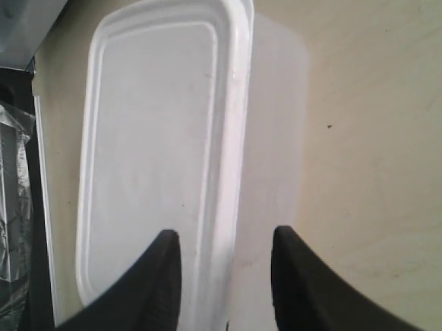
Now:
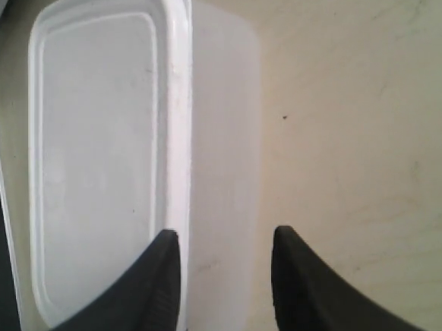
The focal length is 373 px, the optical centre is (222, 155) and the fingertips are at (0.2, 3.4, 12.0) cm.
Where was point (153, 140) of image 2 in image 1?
[207, 141]
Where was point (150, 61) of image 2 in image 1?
[210, 67]
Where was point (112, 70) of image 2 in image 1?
[171, 74]
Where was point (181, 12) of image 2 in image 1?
[244, 23]
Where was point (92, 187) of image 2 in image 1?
[141, 181]
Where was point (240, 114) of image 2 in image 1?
[285, 121]
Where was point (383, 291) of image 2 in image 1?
[421, 298]
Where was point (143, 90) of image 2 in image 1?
[200, 94]
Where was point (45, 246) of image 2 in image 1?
[90, 234]
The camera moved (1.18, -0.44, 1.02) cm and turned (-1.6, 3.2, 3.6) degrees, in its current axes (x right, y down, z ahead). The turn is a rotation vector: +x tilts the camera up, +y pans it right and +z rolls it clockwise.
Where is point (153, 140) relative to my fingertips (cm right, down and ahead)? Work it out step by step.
Match in image 1: (207, 141)
Lens distortion: small
Without the rotation = (207, 141) rotated by (1.6, -3.2, -3.6) degrees = (185, 132)
Disparity in x = 185 - 153 = 32 px
Pixels from centre = 185 - 222 = -37 px
Depth = (focal length * move right - pixels from centre * move ahead) / disparity = (373 * 1.18 - (-37) * 1.02) / 32 = (440.14 - (-37.74)) / 32 = 477.88 / 32 = 14.9 cm
Right of the camera = (x - centre x) * depth / focal length = (153 - 222) * 14.9 / 373 = -2.8 cm
Down from the camera = (y - centre y) * depth / focal length = (140 - 155) * 14.9 / 373 = -0.6 cm
From the fingertips = (right, down, depth) - fingertips = (-2.8, -0.6, 14.9) - (0.2, 3.4, 12.0) = (-3.0, -4.0, 2.9) cm
Is that point where the fingertips would close? no
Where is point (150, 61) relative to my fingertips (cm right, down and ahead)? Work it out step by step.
Match in image 1: (210, 67)
Lens distortion: small
Without the rotation = (210, 67) rotated by (1.6, -3.2, -3.6) degrees = (183, 57)
Disparity in x = 183 - 150 = 33 px
Pixels from centre = 183 - 222 = -39 px
Depth = (focal length * move right - pixels from centre * move ahead) / disparity = (373 * 1.18 - (-39) * 1.02) / 33 = (440.14 - (-39.78)) / 33 = 479.92 / 33 = 14.5 cm
Right of the camera = (x - centre x) * depth / focal length = (150 - 222) * 14.5 / 373 = -2.8 cm
Down from the camera = (y - centre y) * depth / focal length = (61 - 155) * 14.5 / 373 = -3.7 cm
From the fingertips = (right, down, depth) - fingertips = (-2.8, -3.7, 14.5) - (0.2, 3.4, 12.0) = (-3.0, -7.1, 2.5) cm
Is that point where the fingertips would close? no
